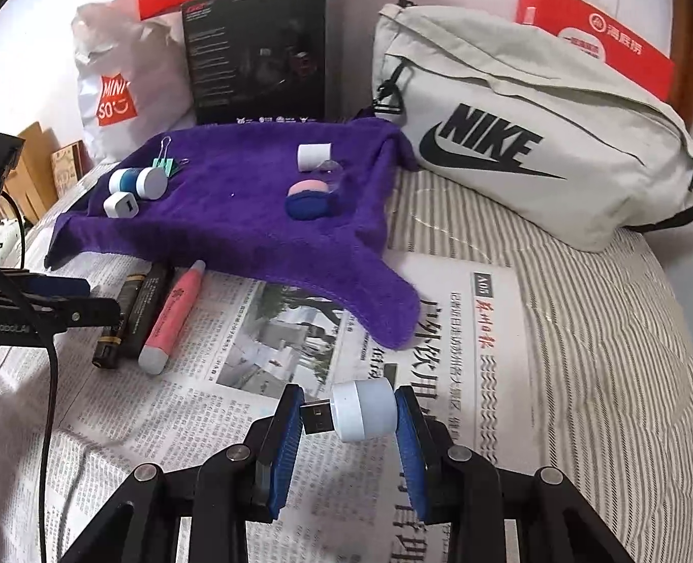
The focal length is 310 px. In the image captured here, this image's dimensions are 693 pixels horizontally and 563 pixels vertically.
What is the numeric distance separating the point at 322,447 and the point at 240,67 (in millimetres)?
450

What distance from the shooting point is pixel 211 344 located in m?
0.17

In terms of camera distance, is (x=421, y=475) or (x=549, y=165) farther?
(x=549, y=165)

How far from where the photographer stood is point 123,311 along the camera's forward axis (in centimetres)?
17.6

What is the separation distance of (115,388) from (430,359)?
0.630 ft

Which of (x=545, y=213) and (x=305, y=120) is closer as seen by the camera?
(x=545, y=213)

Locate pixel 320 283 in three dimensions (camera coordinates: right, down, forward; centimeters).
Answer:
(-1.6, 0.1, 19.0)

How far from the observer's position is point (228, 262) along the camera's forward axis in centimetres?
20.3

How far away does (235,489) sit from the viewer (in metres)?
0.06

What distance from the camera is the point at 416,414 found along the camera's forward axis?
0.297ft

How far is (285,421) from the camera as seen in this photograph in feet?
0.28

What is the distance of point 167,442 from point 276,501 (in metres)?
0.11

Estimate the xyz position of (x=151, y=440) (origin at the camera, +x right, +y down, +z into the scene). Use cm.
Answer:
(-10.5, 8.2, 12.6)

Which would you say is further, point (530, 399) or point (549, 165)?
point (549, 165)

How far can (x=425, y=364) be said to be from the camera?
16.2 cm

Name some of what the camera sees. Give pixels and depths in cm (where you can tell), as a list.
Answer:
- red box (596, 39)
- grey Nike bag (520, 146): 22.4 cm
- small white USB light (366, 408): 10.0 cm
- newspaper (291, 335): 17.8 cm

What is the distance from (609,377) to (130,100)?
1.988ft

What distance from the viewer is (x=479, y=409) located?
0.14 m
